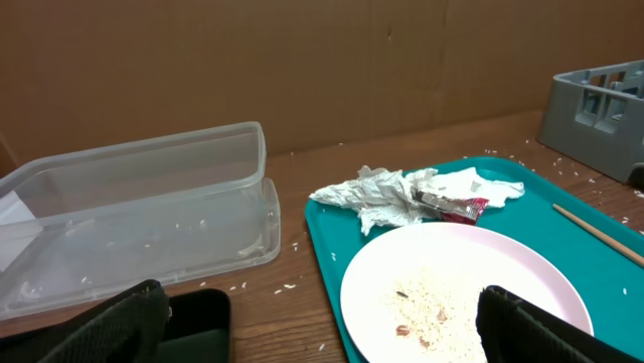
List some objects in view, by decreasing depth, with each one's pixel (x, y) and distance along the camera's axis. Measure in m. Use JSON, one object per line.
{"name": "gray plastic basket", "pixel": [595, 117], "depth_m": 0.442}
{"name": "crumpled white napkin", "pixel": [380, 197], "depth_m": 0.397}
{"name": "red snack wrapper", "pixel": [468, 212], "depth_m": 0.338}
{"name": "wooden chopstick", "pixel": [622, 249], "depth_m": 0.311}
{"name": "white plate", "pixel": [495, 258], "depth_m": 0.307}
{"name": "clear plastic container", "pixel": [83, 226], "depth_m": 0.303}
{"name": "teal tray", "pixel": [611, 286], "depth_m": 0.280}

